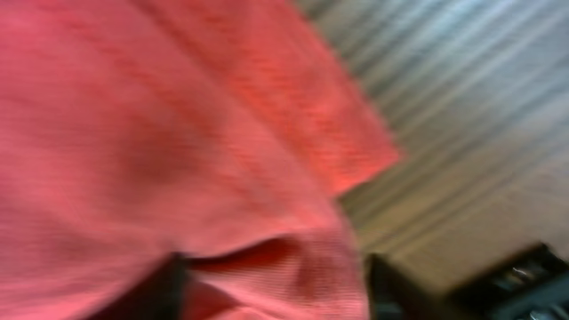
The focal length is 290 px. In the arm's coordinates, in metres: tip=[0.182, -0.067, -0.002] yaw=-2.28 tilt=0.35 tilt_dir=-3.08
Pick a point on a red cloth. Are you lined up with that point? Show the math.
Red cloth: at (190, 127)
Spot straight below the gripper: (277, 250)
Error right in the image ≈ -0.020 m
Error up in the image ≈ 0.050 m
Image right, in the arm's axes = (cos(yaw), sin(yaw)) = (cos(-2.28), sin(-2.28)) = (-0.651, -0.759)
Image up, in the arm's axes = (-sin(yaw), cos(yaw)) = (0.759, -0.651)
Move = error right × image right + error up × image up = -0.020 × (-0.651, -0.759) + 0.050 × (0.759, -0.651) = (0.051, -0.017) m
Target = tip + move = (0.182, -0.067) + (0.051, -0.017) = (0.233, -0.084) m
Length of the move = √(0.051² + (-0.017)²) = 0.054 m
Lined up (within 0.02 m)? 0.054 ≥ 0.02, so no
